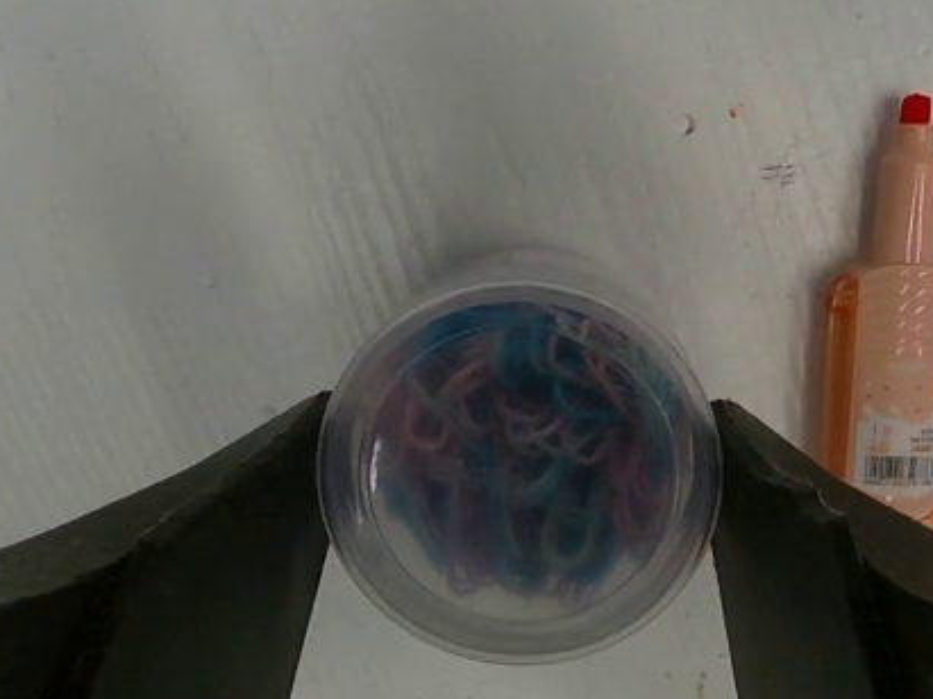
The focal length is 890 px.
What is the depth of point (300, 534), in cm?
13.0
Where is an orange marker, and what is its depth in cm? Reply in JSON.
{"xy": [895, 341], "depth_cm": 16.4}
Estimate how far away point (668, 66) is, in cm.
16.8
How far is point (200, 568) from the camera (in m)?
0.094
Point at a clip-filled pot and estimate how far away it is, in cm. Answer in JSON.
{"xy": [520, 443], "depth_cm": 13.6}
